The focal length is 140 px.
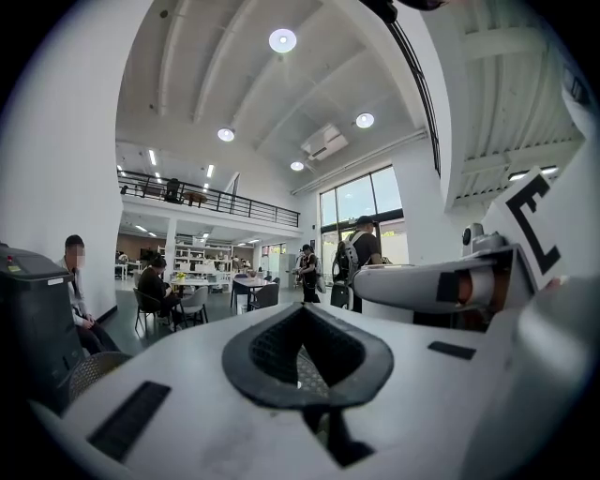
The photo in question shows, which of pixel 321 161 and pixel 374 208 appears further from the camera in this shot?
pixel 321 161

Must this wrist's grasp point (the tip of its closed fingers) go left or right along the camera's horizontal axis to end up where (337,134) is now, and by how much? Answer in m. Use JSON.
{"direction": "right", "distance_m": 1.122}

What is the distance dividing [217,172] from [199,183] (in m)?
1.46

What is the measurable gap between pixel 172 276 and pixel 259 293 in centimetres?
304.6

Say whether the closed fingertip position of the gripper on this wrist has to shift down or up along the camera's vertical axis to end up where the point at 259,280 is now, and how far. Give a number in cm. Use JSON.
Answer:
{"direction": "down", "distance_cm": 90.3}

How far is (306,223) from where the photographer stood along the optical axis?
6556 mm

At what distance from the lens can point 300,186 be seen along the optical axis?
663.6 centimetres

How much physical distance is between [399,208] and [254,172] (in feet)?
18.40

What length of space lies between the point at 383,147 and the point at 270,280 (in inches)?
203.46

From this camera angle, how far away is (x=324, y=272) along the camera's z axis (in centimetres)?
573.8

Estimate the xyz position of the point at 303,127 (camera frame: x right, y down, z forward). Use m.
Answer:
(0.087, -3.850, 4.237)

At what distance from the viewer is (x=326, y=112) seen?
11.522ft

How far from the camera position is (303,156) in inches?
221.03

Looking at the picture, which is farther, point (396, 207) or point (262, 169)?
point (262, 169)

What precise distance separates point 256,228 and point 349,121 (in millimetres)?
4939

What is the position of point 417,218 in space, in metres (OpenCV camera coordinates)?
(3.245, -0.490, 3.263)

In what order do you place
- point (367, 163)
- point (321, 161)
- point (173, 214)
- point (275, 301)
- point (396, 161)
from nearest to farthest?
point (275, 301) → point (173, 214) → point (396, 161) → point (367, 163) → point (321, 161)

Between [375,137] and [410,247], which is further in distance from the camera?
[375,137]

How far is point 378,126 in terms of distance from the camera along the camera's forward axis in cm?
371.5

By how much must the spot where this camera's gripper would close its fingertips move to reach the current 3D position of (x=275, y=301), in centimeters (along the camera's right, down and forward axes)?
(-43.7, 103.5, 211.4)

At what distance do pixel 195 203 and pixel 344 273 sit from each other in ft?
17.75

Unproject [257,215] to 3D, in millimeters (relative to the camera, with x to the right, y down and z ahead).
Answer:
(-1726, -851, 5447)

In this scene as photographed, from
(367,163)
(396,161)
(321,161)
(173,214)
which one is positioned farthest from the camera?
(321,161)

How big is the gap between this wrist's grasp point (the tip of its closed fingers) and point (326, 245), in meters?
5.85

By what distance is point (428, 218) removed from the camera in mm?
3033

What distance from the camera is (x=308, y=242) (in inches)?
246.94

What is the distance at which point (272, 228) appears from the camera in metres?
5.62
